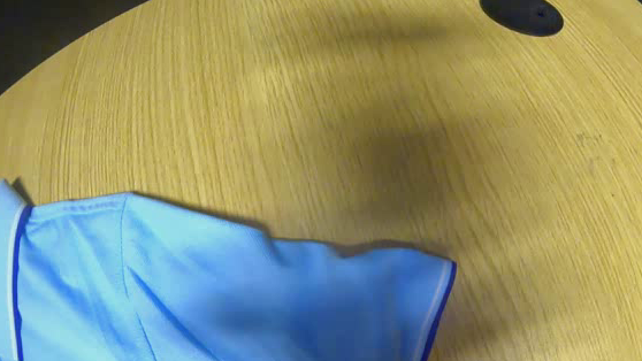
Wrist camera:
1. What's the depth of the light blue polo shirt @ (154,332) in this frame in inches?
It's roughly 5.4 in from the lens.
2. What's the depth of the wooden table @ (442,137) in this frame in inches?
It's roughly 6.0 in from the lens.
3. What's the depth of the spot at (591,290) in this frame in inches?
It's roughly 4.5 in from the lens.
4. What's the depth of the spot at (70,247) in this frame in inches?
It's roughly 6.5 in from the lens.
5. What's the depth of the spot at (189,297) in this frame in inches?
It's roughly 5.6 in from the lens.
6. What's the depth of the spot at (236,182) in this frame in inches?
It's roughly 6.2 in from the lens.
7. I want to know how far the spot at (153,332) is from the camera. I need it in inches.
It's roughly 5.4 in from the lens.
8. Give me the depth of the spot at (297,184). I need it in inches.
Around 6.0 in.
